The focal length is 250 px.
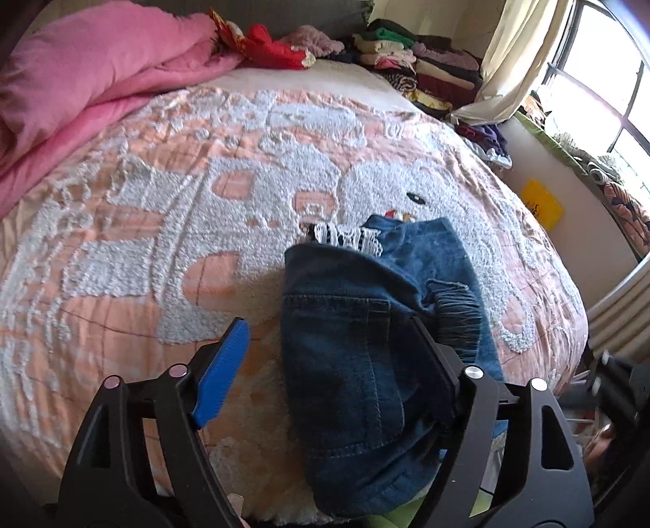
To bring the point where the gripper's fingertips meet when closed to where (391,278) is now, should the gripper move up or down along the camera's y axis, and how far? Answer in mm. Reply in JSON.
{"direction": "up", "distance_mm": 23}

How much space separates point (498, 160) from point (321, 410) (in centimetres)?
160.0

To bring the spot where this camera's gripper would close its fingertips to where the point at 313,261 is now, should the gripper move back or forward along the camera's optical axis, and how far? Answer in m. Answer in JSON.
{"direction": "forward", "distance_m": 0.032}

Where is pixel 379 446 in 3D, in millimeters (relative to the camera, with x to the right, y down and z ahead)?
(29, 99, 104)

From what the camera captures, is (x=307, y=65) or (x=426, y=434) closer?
(x=426, y=434)

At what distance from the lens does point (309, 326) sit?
143 mm

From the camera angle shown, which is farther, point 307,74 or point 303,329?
point 307,74

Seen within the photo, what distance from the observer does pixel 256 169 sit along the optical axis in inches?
11.10

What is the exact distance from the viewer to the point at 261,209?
24.4 cm

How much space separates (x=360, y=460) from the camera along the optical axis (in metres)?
0.101

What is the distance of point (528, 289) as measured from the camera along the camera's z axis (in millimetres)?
279

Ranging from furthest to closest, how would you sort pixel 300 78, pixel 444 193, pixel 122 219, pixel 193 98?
pixel 300 78, pixel 193 98, pixel 444 193, pixel 122 219

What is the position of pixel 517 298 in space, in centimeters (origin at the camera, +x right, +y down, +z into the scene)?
(26.0, 5.2, 26.1)

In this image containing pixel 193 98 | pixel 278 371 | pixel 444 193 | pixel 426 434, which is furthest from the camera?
pixel 193 98

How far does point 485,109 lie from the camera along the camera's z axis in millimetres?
1199

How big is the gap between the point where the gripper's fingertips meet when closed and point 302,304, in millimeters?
25

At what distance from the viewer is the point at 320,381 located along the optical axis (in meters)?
0.127

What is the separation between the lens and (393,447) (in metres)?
0.103

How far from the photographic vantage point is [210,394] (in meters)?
0.068

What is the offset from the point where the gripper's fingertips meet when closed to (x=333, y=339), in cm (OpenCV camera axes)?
(0.5, 1.1, 0.8)

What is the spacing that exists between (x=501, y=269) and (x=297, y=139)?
13.85 inches

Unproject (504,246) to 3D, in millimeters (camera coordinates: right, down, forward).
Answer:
(283, -21, 320)

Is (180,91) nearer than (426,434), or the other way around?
(426,434)

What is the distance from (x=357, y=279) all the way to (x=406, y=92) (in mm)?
1665

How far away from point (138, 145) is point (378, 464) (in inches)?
17.05

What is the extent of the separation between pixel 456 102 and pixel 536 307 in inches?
68.99

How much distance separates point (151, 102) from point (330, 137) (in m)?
0.432
